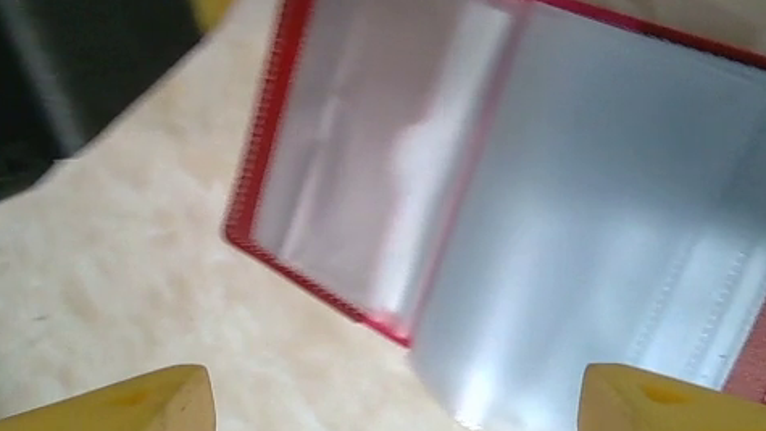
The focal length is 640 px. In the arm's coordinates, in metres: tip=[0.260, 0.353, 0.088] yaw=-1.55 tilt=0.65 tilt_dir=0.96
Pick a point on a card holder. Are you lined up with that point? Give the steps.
Card holder: at (529, 181)
Spot straight below the gripper: (556, 273)
Offset right in the picture ≈ -0.009 m
Offset up in the picture ≈ 0.022 m
Picture right, in the arm's axes = (cos(yaw), sin(yaw)) = (cos(-1.55), sin(-1.55)) = (0.021, -1.000)
Picture up, in the arm's axes = (-sin(yaw), cos(yaw)) = (1.000, 0.021)
Move = offset right × picture right + offset up × picture up = -0.009 × (0.021, -1.000) + 0.022 × (1.000, 0.021) = (0.022, 0.009) m
Goal = tip + move = (0.260, 0.353) + (0.022, 0.009) = (0.282, 0.362) m
Length of the move = √(0.022² + 0.009²) = 0.024 m
Lined up (within 0.02 m)? 0.024 ≥ 0.02, so no
